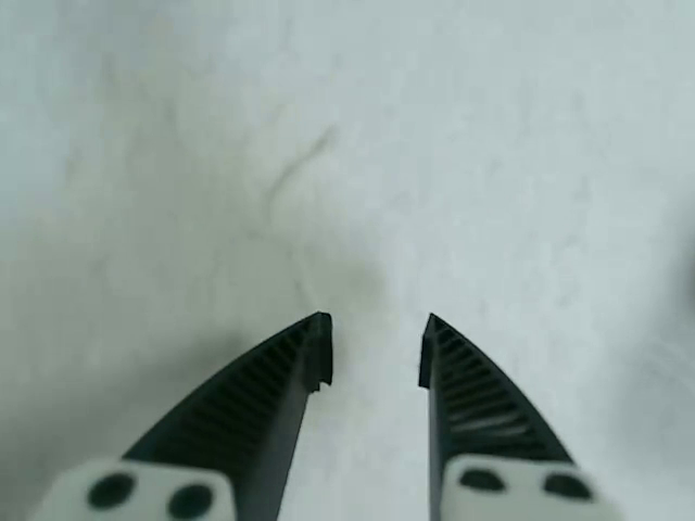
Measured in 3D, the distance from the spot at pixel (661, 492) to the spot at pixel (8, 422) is 195 millimeters.
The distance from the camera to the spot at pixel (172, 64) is 155 millimeters.
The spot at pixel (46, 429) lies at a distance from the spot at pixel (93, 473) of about 78 millimeters.
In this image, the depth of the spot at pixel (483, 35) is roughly 170 millimeters.
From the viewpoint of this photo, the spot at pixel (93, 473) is 74 millimeters away.
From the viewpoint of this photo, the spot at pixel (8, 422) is 134 millimeters away.
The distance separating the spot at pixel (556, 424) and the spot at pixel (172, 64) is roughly 165 millimeters.
